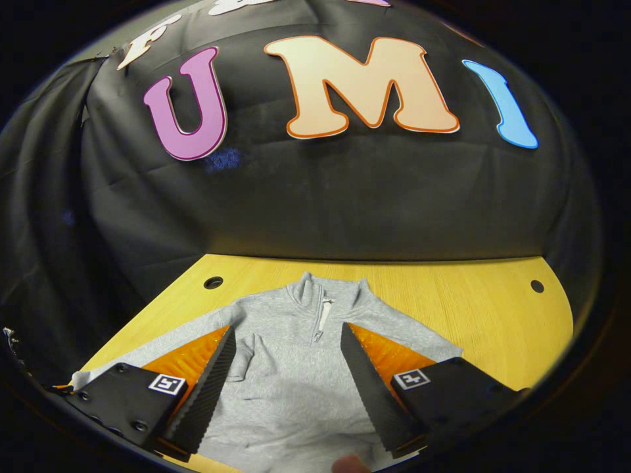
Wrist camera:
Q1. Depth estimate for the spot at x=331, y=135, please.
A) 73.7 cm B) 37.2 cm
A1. B

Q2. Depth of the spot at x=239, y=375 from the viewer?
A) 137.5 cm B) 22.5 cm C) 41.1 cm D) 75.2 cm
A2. B

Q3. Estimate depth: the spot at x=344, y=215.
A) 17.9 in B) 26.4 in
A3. A

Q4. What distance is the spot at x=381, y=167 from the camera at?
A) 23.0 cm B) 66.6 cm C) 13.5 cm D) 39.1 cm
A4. D

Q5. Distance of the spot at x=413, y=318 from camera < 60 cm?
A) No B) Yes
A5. B

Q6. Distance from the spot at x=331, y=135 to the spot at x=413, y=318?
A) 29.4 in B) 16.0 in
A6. B

